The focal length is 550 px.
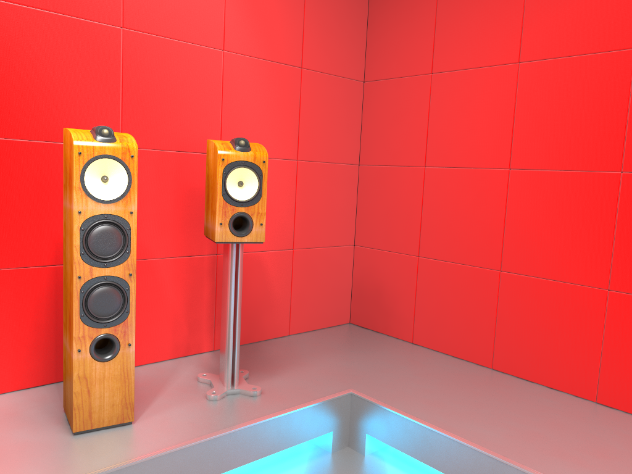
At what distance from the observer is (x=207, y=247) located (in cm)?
272

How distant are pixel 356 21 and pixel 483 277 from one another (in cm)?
165

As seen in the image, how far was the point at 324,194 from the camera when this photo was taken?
126 inches

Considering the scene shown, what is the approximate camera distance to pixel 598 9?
91.2 inches

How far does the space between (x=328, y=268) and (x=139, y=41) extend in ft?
5.34

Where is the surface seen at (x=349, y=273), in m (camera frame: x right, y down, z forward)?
(0.21, 0.23, 3.43)

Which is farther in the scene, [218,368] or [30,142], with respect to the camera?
[218,368]

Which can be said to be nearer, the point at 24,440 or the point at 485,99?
the point at 24,440

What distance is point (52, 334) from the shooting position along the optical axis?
2.27 metres

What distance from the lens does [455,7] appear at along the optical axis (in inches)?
111

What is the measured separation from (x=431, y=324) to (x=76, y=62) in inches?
84.7

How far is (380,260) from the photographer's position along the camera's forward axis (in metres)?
3.27

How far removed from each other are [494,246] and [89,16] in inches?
82.5

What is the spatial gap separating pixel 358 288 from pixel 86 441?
6.32ft

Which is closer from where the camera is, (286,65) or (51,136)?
(51,136)

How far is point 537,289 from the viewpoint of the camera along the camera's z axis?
256 cm

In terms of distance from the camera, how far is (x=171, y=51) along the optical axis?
2470 millimetres

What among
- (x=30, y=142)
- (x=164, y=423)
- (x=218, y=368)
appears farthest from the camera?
(x=218, y=368)

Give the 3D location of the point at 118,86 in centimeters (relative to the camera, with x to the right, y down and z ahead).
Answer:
(-84, -64, 233)

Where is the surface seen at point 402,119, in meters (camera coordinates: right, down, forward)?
(0.49, -0.67, 3.11)

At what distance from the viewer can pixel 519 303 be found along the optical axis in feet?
8.63

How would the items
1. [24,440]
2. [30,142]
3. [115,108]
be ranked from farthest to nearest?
[115,108]
[30,142]
[24,440]

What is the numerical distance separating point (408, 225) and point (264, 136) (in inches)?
37.4
